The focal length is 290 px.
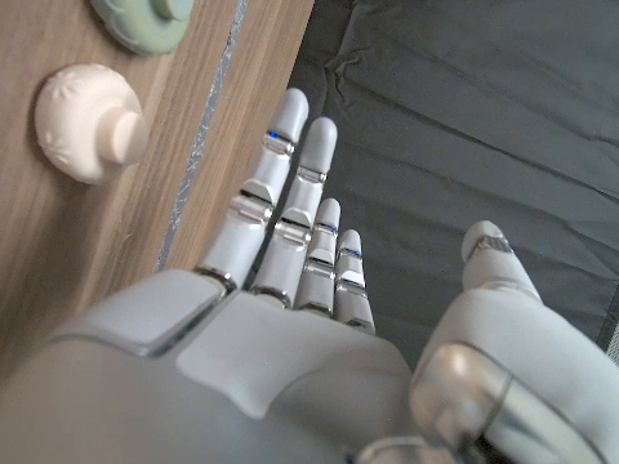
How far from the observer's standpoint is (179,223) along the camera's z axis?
0.291 metres

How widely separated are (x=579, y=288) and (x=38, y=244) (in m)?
0.848

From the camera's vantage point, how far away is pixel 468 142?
55.7 centimetres

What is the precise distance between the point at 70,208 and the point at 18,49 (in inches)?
2.71

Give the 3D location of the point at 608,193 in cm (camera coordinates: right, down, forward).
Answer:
(65.0, -7.7, 56.1)

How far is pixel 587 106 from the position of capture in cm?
55.2

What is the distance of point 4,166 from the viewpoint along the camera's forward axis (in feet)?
0.416

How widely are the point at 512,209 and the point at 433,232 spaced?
0.177m

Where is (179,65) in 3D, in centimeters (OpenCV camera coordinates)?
(-8.8, -10.7, 21.3)

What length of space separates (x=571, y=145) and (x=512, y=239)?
0.222 m

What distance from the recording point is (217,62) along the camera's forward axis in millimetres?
263

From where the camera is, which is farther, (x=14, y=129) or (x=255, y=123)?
(x=255, y=123)

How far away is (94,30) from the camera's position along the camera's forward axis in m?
0.145

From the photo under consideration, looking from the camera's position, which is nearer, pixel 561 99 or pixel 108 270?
pixel 108 270

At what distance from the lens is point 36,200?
14.4 centimetres

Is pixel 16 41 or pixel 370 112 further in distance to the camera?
pixel 370 112

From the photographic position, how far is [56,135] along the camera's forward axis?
0.429ft
